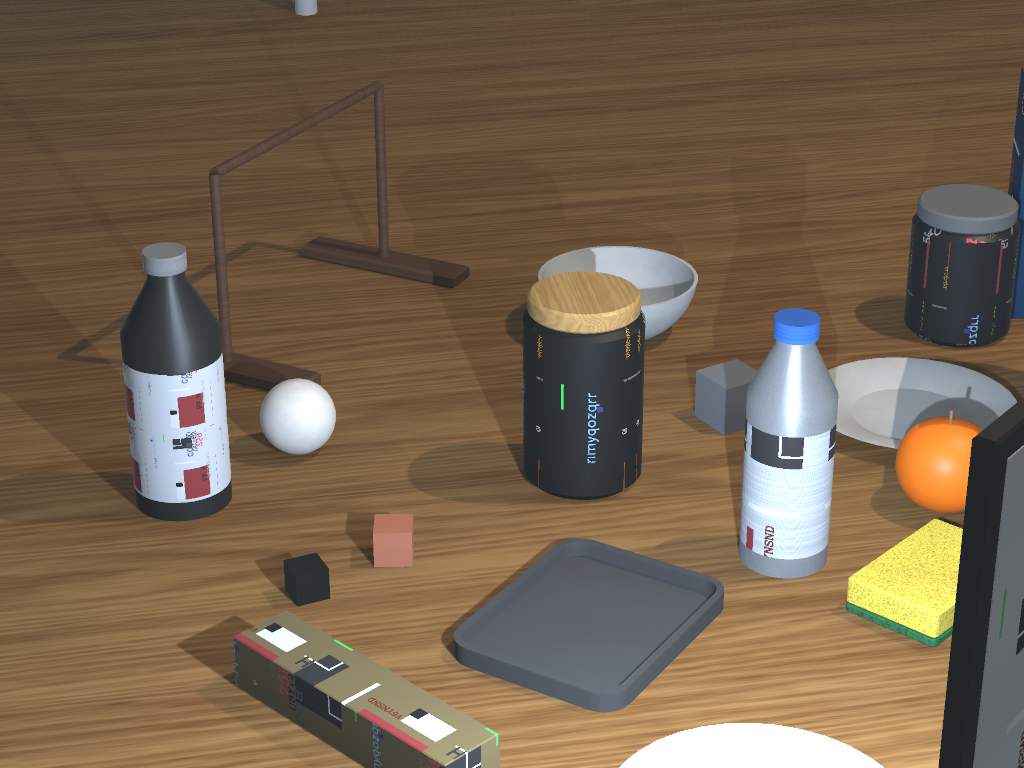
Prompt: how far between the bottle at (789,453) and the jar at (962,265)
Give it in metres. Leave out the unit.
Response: 0.41

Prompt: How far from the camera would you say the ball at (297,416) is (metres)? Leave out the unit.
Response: 1.56

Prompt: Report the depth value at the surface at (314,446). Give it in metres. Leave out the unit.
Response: 1.58

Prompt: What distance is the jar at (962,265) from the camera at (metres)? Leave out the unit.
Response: 1.73

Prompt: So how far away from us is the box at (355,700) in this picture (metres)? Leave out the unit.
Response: 1.24

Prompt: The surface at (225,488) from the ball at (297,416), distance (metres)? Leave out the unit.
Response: 0.08

